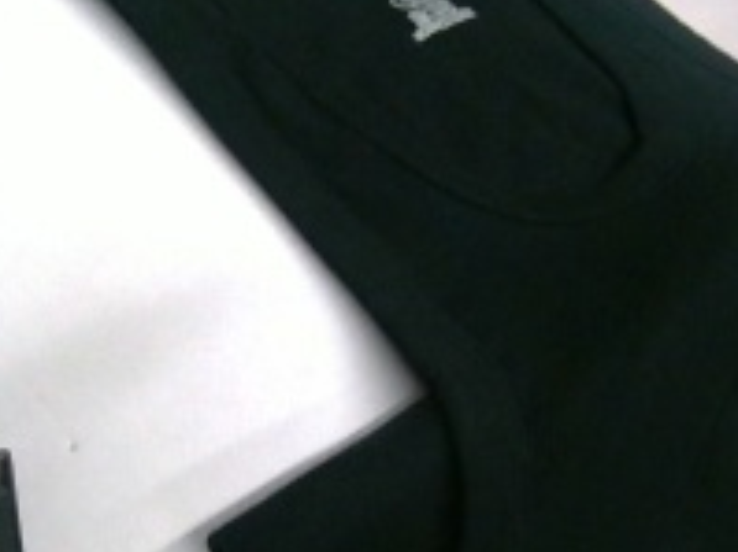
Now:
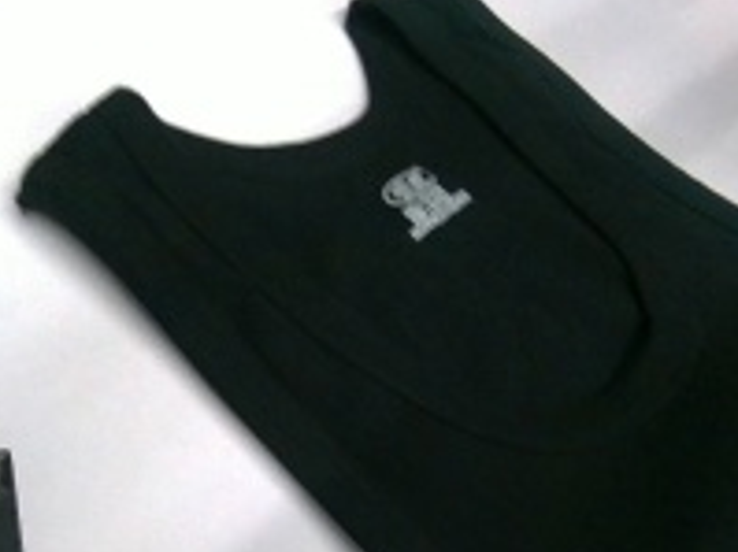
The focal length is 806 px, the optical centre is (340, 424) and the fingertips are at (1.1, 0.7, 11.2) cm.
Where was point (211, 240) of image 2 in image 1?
[217, 0]
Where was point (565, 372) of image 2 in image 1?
[552, 166]
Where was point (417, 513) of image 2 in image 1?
[391, 245]
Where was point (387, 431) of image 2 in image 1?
[370, 179]
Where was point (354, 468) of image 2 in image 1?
[333, 201]
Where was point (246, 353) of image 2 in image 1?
[239, 94]
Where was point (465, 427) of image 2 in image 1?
[448, 190]
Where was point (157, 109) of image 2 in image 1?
out of view
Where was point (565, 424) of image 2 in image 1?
[548, 204]
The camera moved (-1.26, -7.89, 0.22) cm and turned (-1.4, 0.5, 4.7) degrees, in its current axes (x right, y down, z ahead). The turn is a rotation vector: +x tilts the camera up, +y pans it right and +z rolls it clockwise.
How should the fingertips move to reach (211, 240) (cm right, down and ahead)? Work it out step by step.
Same point in image 1: (217, 0)
Lens distortion: small
With the camera's turn undone = (217, 0) rotated by (1.4, -0.5, -4.7) degrees = (172, -14)
Disparity in y = -14 - 240 = -254 px
Pixels from centre = -14 - 424 = -438 px
Depth = (focal length · move down - pixels from centre · move ahead) / disparity = (806 · (-7.89) - (-438) · 0.22) / (-254) = (-6359.34 - (-96.36)) / (-254) = -6262.98 / (-254) = 24.7 cm
Right of the camera = (x - centre x) · depth / focal length = (211 - 340) · 24.7 / 806 = -4.0 cm
Down from the camera = (y - centre y) · depth / focal length = (240 - 424) · 24.7 / 806 = -5.6 cm
From the fingertips = (right, down, depth) - fingertips = (-4.0, -5.6, 24.7) - (1.1, 0.7, 11.2) = (-5.1, -6.3, 13.5) cm
Would closing now pinch that exact spot? no
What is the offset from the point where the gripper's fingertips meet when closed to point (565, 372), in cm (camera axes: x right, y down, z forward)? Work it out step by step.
Same point in image 1: (552, 166)
Lens distortion: small
With the camera's turn undone = (552, 166) rotated by (1.4, -0.5, -4.7) degrees = (523, 128)
Disparity in y = 128 - 372 = -244 px
Pixels from centre = 128 - 424 = -296 px
Depth = (focal length · move down - pixels from centre · move ahead) / disparity = (806 · (-7.89) - (-296) · 0.22) / (-244) = (-6359.34 - (-65.12)) / (-244) = -6294.22 / (-244) = 25.8 cm
Right of the camera = (x - centre x) · depth / focal length = (565 - 340) · 25.8 / 806 = 7.2 cm
Down from the camera = (y - centre y) · depth / focal length = (372 - 424) · 25.8 / 806 = -1.7 cm
From the fingertips = (right, down, depth) - fingertips = (7.2, -1.7, 25.8) - (1.1, 0.7, 11.2) = (6.1, -2.4, 14.6) cm
Would closing now pinch that exact spot? no
